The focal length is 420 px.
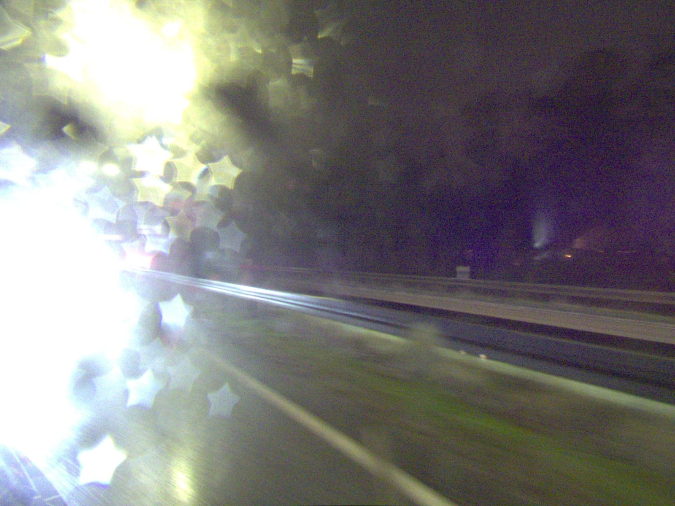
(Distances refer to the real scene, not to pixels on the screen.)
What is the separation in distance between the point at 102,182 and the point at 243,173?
17524mm

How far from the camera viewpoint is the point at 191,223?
64066mm

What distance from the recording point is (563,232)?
25.4 meters

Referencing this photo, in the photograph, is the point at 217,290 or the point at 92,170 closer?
the point at 217,290

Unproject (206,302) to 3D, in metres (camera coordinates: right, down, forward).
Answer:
(-3.38, 1.25, 11.03)

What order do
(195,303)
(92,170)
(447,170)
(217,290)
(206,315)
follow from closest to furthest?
(206,315) < (217,290) < (195,303) < (92,170) < (447,170)

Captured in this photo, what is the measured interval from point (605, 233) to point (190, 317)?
2482cm

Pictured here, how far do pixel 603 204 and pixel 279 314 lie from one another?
26847 millimetres

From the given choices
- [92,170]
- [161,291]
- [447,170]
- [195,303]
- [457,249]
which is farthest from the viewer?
[447,170]

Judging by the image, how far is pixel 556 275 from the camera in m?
17.5

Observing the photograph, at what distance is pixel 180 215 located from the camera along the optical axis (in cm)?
7708

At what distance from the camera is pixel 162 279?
52.9 ft

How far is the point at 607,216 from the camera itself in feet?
88.6

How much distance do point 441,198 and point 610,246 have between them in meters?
30.1

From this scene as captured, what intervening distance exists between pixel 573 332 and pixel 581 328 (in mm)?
694

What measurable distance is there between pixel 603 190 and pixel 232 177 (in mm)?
43773

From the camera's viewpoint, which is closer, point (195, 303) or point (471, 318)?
point (471, 318)

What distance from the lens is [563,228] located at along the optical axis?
2553cm

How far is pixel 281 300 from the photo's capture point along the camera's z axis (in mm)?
7702

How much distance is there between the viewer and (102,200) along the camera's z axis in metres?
45.1

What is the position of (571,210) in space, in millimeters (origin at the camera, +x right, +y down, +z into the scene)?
(14940, -2655, 26396)

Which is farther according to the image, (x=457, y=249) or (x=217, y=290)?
(x=457, y=249)

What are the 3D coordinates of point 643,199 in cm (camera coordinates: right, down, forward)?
(1646, -280, 2207)
